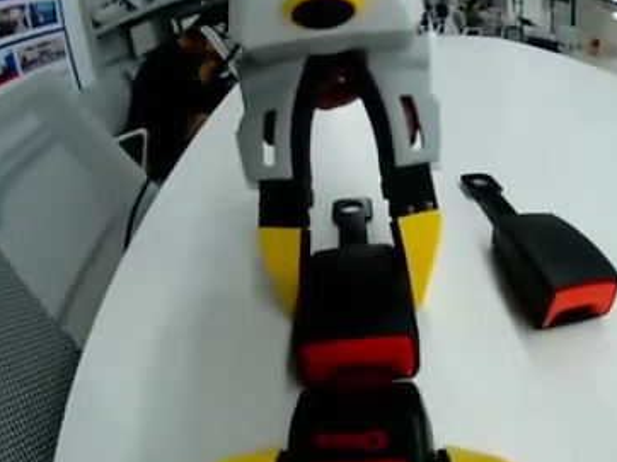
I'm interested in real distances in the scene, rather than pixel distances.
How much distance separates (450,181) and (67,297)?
402mm

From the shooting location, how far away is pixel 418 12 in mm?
117

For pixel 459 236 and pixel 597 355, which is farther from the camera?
pixel 459 236

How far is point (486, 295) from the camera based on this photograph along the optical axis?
0.172 meters

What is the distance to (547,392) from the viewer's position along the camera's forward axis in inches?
4.68

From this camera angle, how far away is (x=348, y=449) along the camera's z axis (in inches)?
3.80

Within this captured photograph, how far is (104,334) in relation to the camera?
203mm

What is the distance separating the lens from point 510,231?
0.175m

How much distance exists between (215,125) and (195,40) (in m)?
1.208

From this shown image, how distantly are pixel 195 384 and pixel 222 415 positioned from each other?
0.081 ft

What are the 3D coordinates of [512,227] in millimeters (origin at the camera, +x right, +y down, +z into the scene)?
(111, -5, 176)

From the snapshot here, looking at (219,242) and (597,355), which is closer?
(597,355)

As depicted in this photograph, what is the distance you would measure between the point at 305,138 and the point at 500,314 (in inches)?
5.20

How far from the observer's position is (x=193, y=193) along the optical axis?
33.9cm

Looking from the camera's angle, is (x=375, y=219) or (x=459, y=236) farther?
(x=375, y=219)

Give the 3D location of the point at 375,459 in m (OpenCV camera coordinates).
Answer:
(0.019, 0.069, 0.091)

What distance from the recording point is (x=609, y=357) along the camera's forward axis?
122 millimetres

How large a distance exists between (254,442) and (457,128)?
371 mm

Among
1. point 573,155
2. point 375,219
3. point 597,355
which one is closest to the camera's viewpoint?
point 597,355

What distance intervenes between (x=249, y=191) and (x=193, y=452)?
0.744 feet

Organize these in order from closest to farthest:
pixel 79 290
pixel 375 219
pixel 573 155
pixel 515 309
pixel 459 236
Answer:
1. pixel 515 309
2. pixel 459 236
3. pixel 375 219
4. pixel 573 155
5. pixel 79 290

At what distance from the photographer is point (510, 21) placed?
4380 millimetres

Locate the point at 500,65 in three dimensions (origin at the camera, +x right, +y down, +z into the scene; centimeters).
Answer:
(44.7, -43.0, 72.9)
